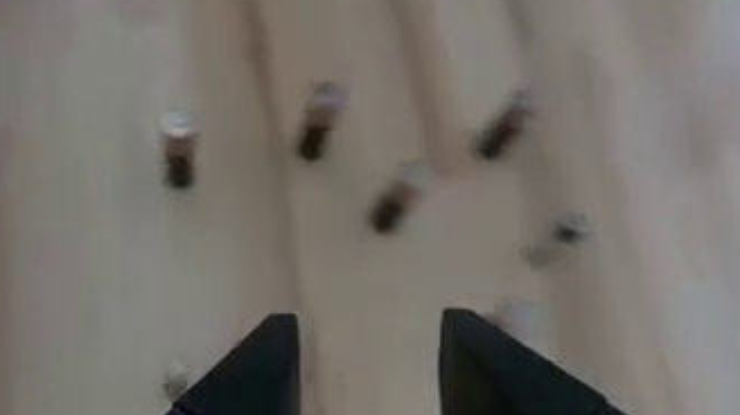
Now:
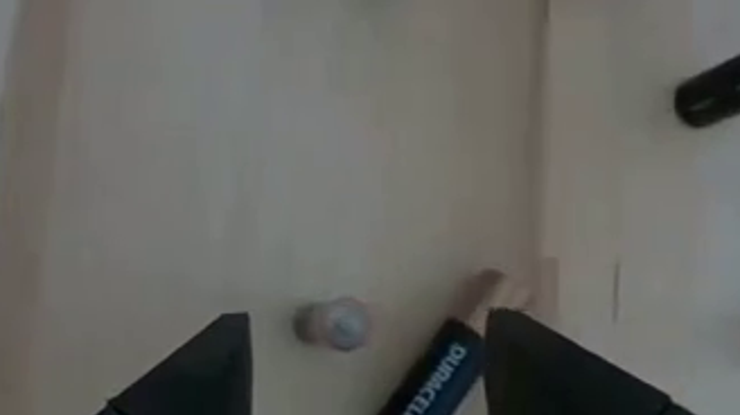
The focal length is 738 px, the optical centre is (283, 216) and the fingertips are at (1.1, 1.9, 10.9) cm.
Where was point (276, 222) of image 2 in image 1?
[145, 332]
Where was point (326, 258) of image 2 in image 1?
[177, 347]
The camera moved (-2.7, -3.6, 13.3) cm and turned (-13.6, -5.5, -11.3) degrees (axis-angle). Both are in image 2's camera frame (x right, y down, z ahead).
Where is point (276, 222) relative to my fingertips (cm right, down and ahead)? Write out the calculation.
Same point in image 1: (145, 332)
Lens distortion: small
Corrected for the turn = (145, 332) rotated by (13.6, 5.5, 11.3) degrees = (215, 135)
Disparity in y = 135 - 222 = -87 px
Pixels from centre = 135 - 216 = -81 px
Depth = (focal length * move down - pixels from centre * move ahead) / disparity = (738 * (-3.6) - (-81) * 13.3) / (-87) = (-2656.8 - (-1077.3)) / (-87) = -1579.5 / (-87) = 18.2 cm
Right of the camera = (x - centre x) * depth / focal length = (276 - 283) * 18.2 / 738 = -0.2 cm
Down from the camera = (y - centre y) * depth / focal length = (222 - 216) * 18.2 / 738 = 0.1 cm
Offset = (right, down, depth) - fingertips = (-0.2, 0.1, 18.2) - (1.1, 1.9, 10.9) = (-1.3, -1.8, 7.3) cm
Between the fingers? no
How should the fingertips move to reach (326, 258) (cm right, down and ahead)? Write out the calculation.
Same point in image 1: (177, 347)
Lens distortion: small
Corrected for the turn = (177, 347) rotated by (13.6, 5.5, 11.3) degrees = (243, 155)
Disparity in y = 155 - 258 = -103 px
Pixels from centre = 155 - 216 = -61 px
Depth = (focal length * move down - pixels from centre * move ahead) / disparity = (738 * (-3.6) - (-61) * 13.3) / (-103) = (-2656.8 - (-811.3)) / (-103) = -1845.5 / (-103) = 17.9 cm
Right of the camera = (x - centre x) * depth / focal length = (326 - 283) * 17.9 / 738 = 1.0 cm
Down from the camera = (y - centre y) * depth / focal length = (258 - 216) * 17.9 / 738 = 1.0 cm
Offset = (right, down, depth) - fingertips = (1.0, 1.0, 17.9) - (1.1, 1.9, 10.9) = (-0.1, -0.9, 7.0) cm
Between the fingers? no
